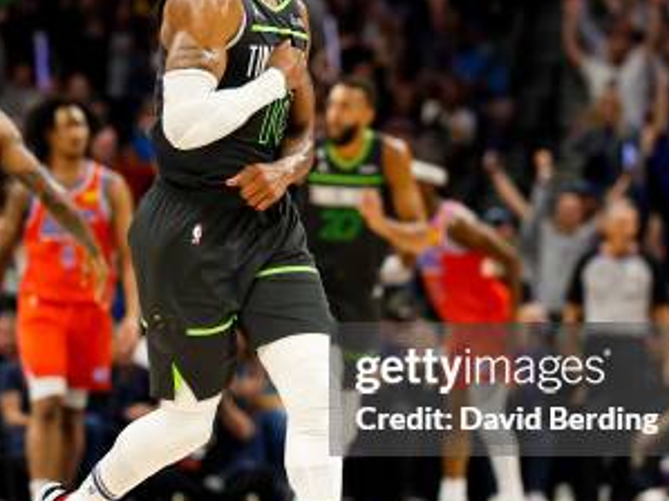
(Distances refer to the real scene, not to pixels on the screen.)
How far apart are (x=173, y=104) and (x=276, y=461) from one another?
9.38 meters

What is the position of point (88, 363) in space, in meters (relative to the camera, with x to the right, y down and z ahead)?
(-1.24, 0.57, 13.83)

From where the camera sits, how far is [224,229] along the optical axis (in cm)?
863

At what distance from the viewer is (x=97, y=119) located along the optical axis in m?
19.3

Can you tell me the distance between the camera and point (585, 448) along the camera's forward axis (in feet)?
58.5

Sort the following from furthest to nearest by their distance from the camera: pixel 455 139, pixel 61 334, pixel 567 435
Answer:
pixel 455 139
pixel 567 435
pixel 61 334

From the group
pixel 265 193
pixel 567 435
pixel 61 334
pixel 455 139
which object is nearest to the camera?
pixel 265 193

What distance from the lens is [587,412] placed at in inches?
634

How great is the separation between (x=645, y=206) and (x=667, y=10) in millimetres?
2431

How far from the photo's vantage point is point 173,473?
16.9 meters

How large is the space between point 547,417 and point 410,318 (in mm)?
2372

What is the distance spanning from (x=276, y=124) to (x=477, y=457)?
368 inches

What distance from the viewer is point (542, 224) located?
2092 cm

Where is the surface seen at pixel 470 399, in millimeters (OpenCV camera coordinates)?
(804, 878, 16247)

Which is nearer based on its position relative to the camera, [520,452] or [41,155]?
[41,155]

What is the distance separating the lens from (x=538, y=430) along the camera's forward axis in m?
16.5

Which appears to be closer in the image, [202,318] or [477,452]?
[202,318]

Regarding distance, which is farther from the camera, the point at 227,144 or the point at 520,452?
the point at 520,452

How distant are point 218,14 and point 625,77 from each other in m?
14.8

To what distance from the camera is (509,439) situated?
630 inches

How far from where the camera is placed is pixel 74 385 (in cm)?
1379

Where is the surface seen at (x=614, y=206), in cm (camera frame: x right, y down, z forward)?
(191, -30, 1889)

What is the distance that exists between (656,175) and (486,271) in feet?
18.0
